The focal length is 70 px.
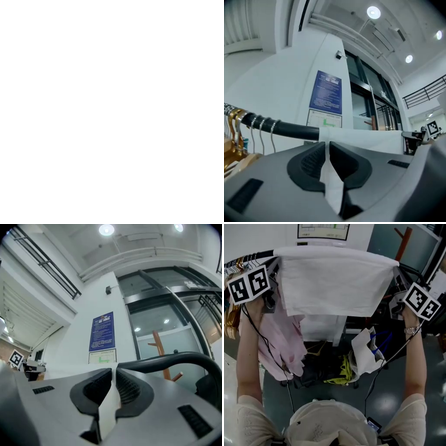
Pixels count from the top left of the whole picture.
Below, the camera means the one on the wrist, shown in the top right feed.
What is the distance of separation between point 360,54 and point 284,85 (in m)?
3.187

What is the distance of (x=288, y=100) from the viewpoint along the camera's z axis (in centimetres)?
42.9

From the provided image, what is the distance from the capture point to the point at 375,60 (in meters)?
2.488

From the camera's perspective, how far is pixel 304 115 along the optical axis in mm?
455

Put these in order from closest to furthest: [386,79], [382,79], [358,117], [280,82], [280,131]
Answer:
[280,131] → [280,82] → [358,117] → [382,79] → [386,79]

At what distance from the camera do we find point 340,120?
581mm

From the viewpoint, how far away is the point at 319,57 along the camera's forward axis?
73.2 centimetres

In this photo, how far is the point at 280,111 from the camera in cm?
38.0

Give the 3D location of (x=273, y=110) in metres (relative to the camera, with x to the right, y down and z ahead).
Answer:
(-0.441, 0.001, 0.357)

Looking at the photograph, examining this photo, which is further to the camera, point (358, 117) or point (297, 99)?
point (358, 117)

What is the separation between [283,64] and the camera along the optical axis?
0.483 metres

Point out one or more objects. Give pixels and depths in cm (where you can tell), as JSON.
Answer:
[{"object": "rail", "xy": [291, 128], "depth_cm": 9.3}, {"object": "cloth", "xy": [368, 136]}]

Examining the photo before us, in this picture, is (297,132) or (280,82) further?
(280,82)

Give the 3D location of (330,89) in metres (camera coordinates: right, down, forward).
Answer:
(-0.039, -0.220, 0.637)

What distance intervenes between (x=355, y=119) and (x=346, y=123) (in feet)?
2.082

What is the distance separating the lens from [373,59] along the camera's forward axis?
2.436 m

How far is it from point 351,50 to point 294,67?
2.732 meters

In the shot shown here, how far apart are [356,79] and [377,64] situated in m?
2.485
